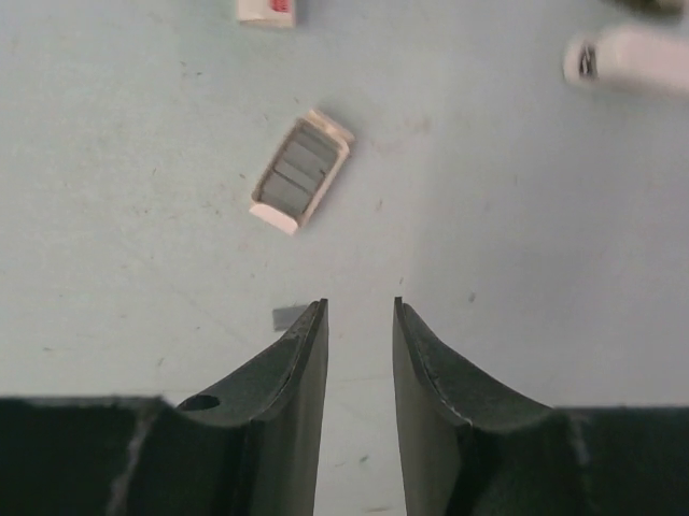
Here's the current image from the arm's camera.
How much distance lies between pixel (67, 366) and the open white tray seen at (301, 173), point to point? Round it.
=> 18 centimeters.
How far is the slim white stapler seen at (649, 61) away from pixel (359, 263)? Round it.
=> 21 centimeters.
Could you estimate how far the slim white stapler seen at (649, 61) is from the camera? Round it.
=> 26 centimeters.
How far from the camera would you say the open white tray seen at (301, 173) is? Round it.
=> 27 centimeters.
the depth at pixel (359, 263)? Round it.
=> 30 centimeters.
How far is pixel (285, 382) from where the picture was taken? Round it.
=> 8 centimeters.
